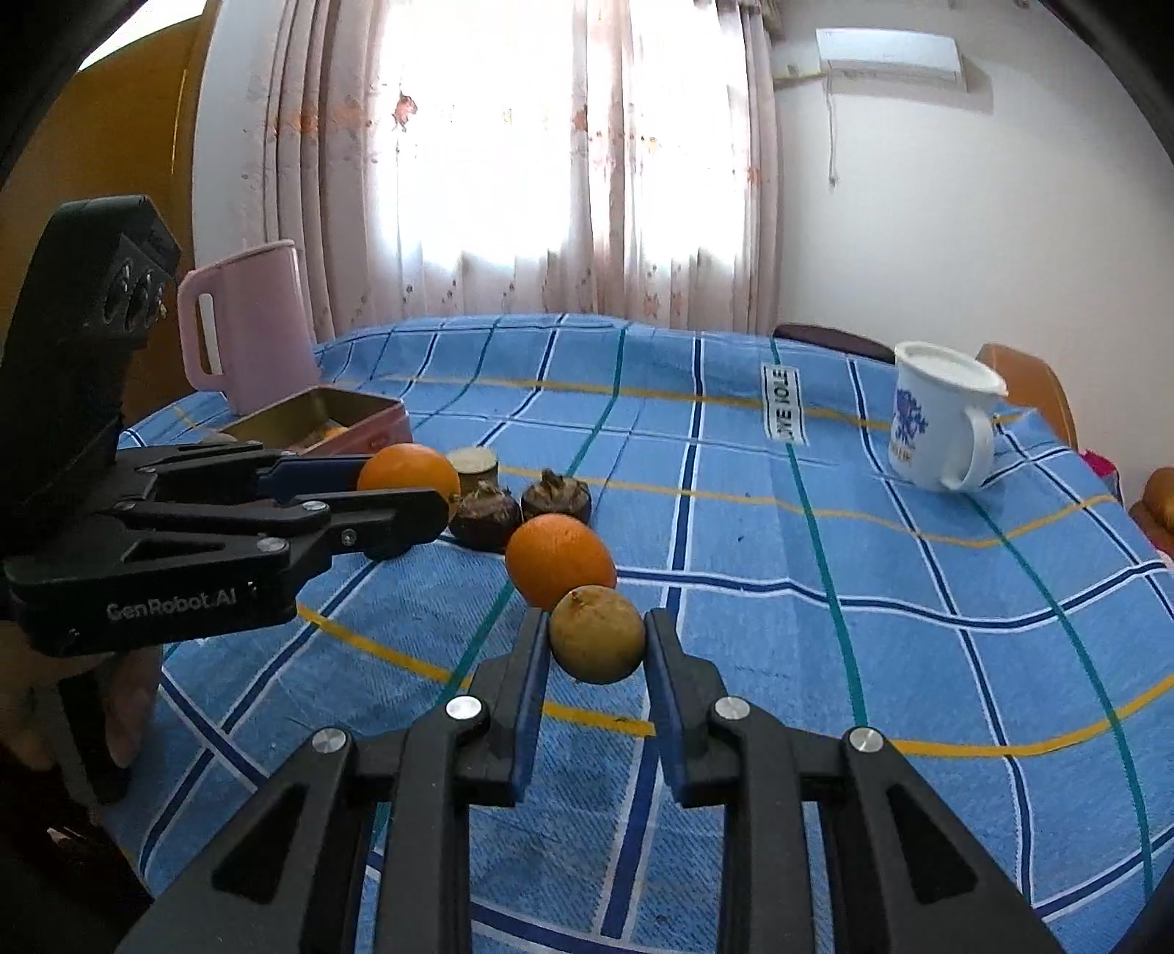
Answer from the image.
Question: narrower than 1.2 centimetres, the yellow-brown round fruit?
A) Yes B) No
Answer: B) No

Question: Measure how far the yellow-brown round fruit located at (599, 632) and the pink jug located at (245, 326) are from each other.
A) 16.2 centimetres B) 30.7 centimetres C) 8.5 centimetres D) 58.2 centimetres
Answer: D) 58.2 centimetres

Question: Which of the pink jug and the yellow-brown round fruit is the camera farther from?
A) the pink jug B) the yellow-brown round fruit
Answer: A) the pink jug

